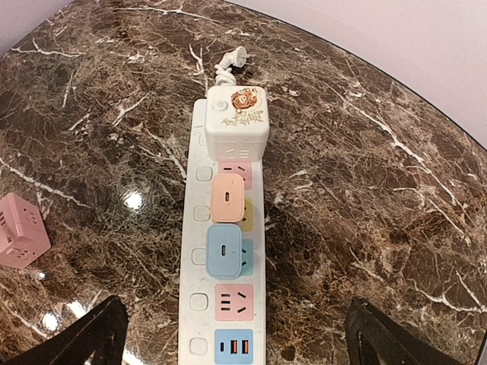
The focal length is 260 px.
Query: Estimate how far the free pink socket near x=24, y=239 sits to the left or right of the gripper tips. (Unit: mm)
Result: My estimate is 221 millimeters to the left.
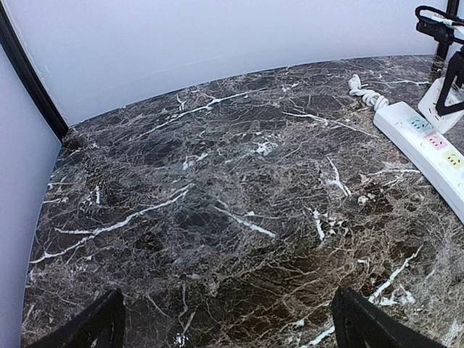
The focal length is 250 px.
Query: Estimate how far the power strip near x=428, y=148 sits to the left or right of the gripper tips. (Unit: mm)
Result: My estimate is 289 millimeters to the right.
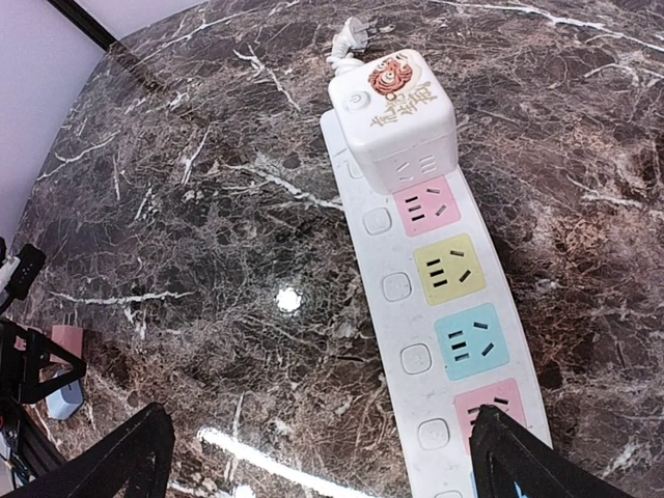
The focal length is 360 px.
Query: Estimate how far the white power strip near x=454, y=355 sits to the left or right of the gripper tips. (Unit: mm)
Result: My estimate is 68 millimeters to the right.
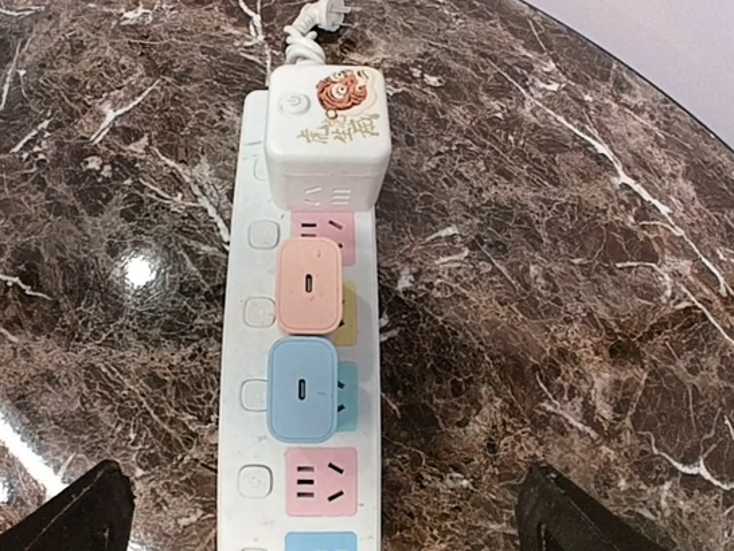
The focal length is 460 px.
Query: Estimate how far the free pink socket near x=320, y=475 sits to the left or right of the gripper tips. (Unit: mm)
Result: My estimate is 3 millimeters to the left.
